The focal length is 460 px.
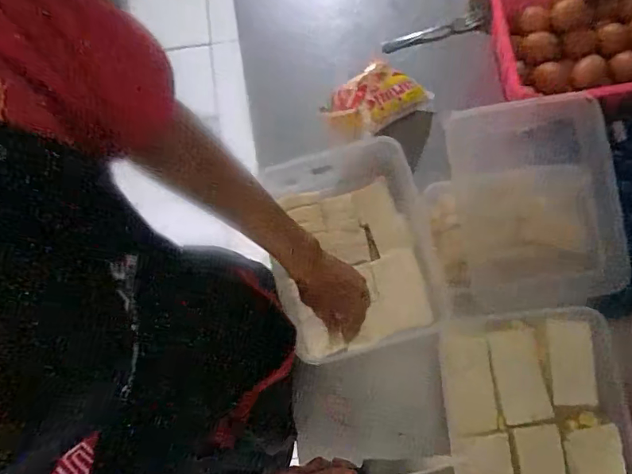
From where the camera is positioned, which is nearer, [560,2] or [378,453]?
[378,453]

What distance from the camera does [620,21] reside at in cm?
67.9

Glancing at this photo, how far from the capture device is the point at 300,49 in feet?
2.703

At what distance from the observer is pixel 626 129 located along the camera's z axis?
67.6 cm

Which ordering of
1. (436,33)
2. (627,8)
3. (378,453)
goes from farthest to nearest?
(436,33) > (627,8) > (378,453)

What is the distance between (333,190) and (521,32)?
0.381 m

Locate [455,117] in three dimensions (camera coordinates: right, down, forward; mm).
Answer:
(198, -166, 647)

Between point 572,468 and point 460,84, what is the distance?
606mm

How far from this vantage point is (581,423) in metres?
0.529

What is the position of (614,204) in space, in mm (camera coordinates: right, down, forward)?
(395, -43, 571)

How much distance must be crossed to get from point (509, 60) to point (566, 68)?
0.088 metres

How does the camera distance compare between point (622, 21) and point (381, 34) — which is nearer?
point (622, 21)

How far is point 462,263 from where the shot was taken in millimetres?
633

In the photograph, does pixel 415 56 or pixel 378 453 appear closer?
pixel 378 453

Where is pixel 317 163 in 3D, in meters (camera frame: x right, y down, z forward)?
(0.006, -0.105, 0.692)

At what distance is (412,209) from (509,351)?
246 mm

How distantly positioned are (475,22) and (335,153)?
34.9 centimetres

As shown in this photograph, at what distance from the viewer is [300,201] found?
714mm

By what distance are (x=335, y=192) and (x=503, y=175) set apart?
0.250m

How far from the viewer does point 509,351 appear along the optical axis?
590mm

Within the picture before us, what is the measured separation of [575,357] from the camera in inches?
23.65

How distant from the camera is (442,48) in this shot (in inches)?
30.87

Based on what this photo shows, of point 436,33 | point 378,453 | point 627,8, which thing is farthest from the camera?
point 436,33
